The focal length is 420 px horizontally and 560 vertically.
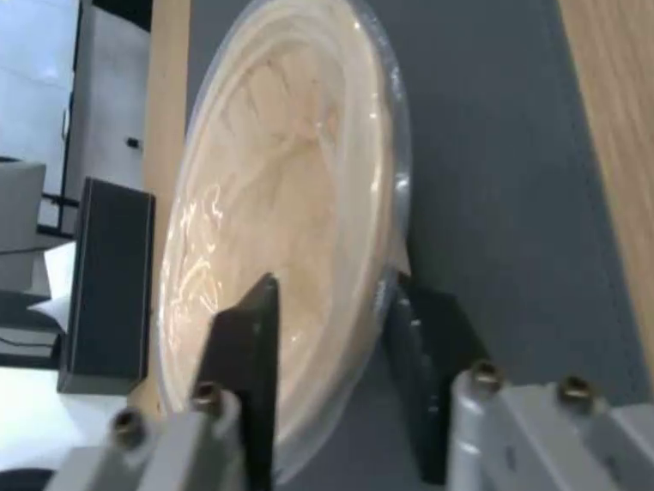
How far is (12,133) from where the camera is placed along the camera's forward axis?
2.184m

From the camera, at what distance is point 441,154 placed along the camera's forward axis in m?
0.182

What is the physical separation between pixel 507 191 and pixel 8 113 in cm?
280.1

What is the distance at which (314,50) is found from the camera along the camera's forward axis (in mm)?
149

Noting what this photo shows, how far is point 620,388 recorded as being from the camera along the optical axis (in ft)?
0.401

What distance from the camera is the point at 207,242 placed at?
0.615 ft

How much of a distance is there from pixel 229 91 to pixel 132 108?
323.3 cm

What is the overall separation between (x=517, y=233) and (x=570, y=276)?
0.021 m

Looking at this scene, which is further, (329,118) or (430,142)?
(430,142)

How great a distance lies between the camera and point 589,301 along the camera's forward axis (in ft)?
0.431

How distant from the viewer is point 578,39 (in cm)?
14.3

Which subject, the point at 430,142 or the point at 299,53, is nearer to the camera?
the point at 299,53

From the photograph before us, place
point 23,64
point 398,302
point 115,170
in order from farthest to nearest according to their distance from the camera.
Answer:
point 115,170 → point 23,64 → point 398,302

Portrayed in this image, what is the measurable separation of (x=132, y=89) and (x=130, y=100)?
0.071 metres

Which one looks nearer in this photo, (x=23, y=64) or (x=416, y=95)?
(x=416, y=95)

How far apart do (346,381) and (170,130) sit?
50.4 cm

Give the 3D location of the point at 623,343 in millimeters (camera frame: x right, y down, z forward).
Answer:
(84, 21, 124)

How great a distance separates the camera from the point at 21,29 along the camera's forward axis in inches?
91.56

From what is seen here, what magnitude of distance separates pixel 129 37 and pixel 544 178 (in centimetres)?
353.5

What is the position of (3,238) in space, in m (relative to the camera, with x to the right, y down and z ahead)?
(-1.206, -0.022, 1.444)

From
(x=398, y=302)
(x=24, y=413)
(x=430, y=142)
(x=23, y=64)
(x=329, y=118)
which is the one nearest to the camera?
(x=398, y=302)

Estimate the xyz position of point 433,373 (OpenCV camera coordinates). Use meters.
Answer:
(0.024, 0.022, 0.094)

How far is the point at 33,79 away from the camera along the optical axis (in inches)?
91.16
